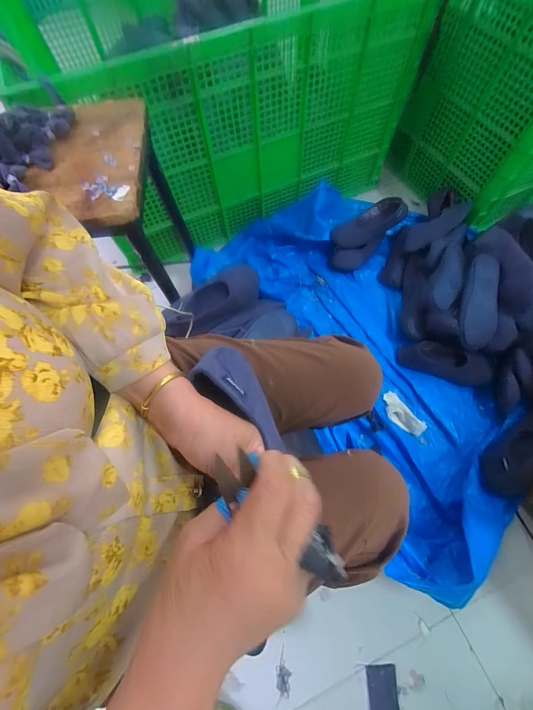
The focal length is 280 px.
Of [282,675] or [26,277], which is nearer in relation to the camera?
[26,277]

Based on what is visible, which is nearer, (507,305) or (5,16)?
(507,305)

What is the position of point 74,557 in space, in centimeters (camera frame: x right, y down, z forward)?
(-10.4, 11.0, 15.3)

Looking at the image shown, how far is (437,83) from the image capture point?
2.807 feet

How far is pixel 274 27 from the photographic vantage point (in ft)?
1.900

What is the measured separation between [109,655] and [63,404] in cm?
21.8

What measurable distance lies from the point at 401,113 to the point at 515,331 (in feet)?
2.624

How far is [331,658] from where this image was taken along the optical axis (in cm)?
62.0

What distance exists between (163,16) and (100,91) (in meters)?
0.606

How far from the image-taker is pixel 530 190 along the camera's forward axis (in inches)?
36.56

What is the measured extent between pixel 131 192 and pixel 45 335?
13.91 inches

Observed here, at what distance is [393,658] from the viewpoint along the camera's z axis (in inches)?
24.19

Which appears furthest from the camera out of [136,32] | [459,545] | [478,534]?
[136,32]

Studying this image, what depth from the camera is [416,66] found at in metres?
0.834

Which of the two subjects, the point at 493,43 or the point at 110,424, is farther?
the point at 493,43

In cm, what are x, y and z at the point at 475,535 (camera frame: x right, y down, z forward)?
(43.6, 37.6, 59.1)

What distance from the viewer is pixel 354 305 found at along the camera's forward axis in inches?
36.16

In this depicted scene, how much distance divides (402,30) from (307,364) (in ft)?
3.201

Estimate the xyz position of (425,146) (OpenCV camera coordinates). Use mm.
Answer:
(567, -744, 1011)

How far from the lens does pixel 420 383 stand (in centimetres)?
81.9

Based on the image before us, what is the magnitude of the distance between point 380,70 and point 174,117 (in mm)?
611

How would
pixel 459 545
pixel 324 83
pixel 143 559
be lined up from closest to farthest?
pixel 143 559
pixel 459 545
pixel 324 83

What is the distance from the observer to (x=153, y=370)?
25.1cm
